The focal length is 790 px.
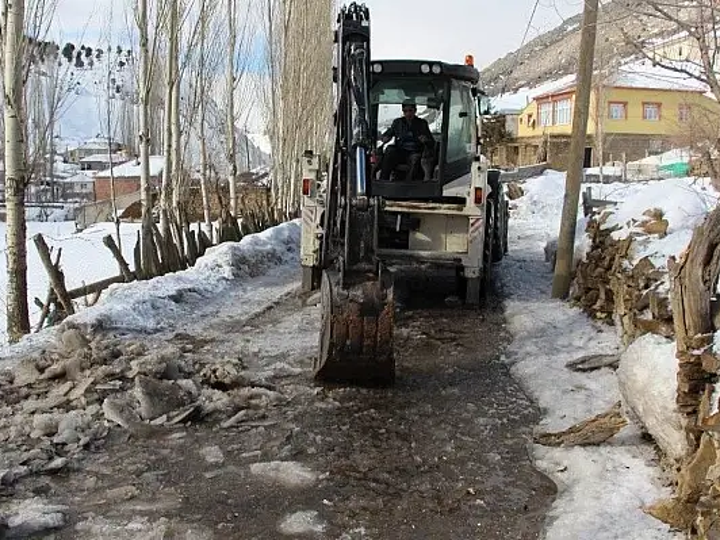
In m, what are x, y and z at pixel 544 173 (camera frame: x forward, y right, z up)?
(35.00, 8.06, 4.21)

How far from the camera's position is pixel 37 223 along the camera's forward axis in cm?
4613

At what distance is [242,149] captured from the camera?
33.0 metres

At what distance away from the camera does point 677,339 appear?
184 inches

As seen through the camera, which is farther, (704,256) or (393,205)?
(393,205)

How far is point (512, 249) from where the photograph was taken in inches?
620

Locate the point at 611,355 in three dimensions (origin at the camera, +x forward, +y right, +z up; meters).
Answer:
(7.06, 2.20, -0.75)

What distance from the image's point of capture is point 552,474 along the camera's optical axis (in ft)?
15.9

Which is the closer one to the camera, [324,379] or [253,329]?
[324,379]

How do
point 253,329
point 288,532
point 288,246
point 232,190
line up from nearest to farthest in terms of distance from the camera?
point 288,532 < point 253,329 < point 288,246 < point 232,190

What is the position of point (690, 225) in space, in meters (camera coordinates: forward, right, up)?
(7.86, 3.21, 0.43)

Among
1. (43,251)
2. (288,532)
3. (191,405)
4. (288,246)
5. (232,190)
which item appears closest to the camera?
(288,532)

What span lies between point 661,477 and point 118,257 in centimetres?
925

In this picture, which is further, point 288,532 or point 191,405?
point 191,405

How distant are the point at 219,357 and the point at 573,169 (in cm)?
476

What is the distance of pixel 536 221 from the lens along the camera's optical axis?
23.0 m

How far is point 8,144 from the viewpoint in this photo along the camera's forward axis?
8708 mm

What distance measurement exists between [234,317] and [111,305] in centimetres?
142

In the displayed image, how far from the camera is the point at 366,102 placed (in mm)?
6830

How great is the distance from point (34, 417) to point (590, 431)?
3.74 m

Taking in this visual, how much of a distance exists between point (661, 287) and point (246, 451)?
10.8 ft

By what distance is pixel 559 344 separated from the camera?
7834 millimetres

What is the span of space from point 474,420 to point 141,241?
845cm
